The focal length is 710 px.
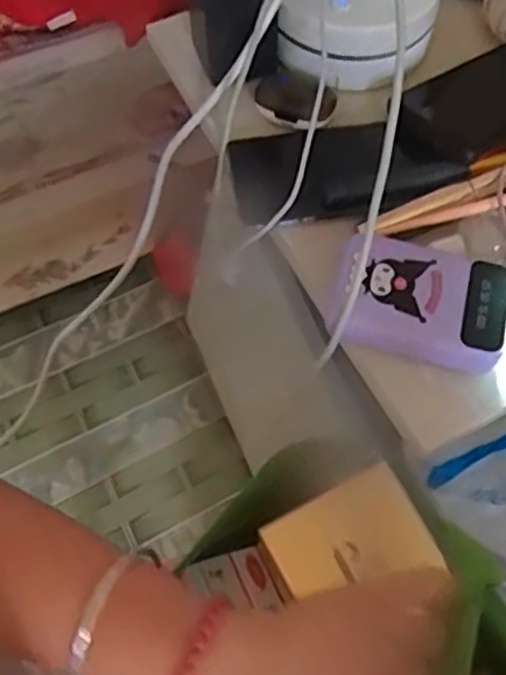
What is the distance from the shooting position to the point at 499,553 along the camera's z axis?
39.1 centimetres

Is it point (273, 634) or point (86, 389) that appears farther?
point (86, 389)

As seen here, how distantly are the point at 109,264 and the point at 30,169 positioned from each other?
252 millimetres

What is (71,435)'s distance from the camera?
1.176 m

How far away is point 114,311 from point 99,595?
95.0 cm

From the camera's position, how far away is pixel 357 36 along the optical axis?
45.0 cm

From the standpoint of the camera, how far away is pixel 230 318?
1.152m

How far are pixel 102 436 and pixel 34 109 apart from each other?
20.24 inches

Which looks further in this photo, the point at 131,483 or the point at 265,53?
the point at 131,483

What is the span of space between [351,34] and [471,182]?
0.125 m

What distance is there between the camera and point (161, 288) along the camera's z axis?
50.40 inches

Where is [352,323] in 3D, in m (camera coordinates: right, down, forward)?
(0.054, -0.008, 0.383)

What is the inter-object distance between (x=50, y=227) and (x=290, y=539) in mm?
792

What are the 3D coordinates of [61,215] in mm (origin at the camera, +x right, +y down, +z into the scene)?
(-282, -182, 1056)

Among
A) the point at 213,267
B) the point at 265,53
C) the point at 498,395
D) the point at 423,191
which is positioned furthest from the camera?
the point at 213,267

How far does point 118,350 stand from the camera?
1.216 metres

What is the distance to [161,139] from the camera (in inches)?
41.50

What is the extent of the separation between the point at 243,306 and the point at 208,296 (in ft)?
0.193

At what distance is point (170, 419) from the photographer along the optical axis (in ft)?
3.821

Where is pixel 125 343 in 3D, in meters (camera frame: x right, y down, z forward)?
(-0.215, 0.008, 1.220)

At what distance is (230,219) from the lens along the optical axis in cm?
107.2

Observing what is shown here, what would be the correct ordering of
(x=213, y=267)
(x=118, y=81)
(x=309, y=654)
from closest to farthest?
(x=309, y=654)
(x=118, y=81)
(x=213, y=267)

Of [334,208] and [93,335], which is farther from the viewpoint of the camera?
[93,335]
